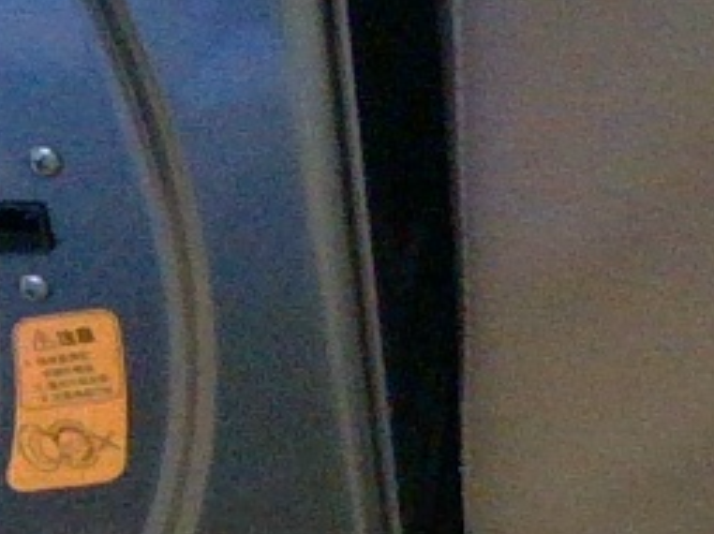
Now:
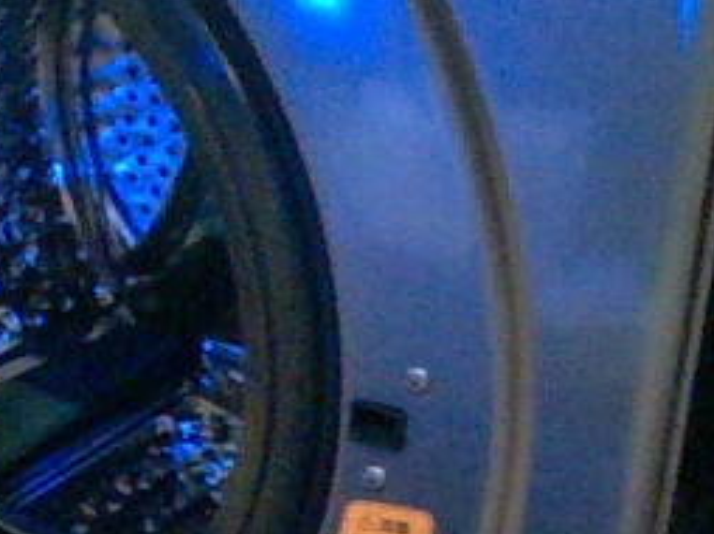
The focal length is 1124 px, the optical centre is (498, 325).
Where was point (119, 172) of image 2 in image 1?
out of view
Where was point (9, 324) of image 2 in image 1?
out of view
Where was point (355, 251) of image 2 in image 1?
out of view
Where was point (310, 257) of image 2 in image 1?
out of view
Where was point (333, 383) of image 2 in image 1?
out of view
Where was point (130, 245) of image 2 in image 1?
out of view
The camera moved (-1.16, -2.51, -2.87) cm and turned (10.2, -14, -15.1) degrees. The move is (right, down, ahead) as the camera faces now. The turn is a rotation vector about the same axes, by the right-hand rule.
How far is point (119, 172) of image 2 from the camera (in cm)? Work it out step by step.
In image 1: out of view, so can't triangulate
Depth ≈ 92.2 cm
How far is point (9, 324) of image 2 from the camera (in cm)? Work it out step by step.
In image 1: out of view, so can't triangulate
Depth ≈ 81.3 cm
